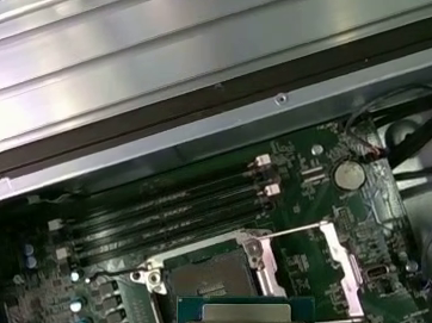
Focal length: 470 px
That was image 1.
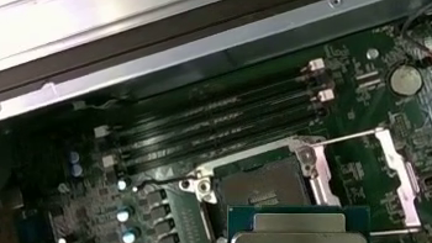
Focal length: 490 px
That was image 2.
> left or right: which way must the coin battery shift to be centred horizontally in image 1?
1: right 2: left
2: left
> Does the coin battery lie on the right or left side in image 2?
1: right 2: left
1: right
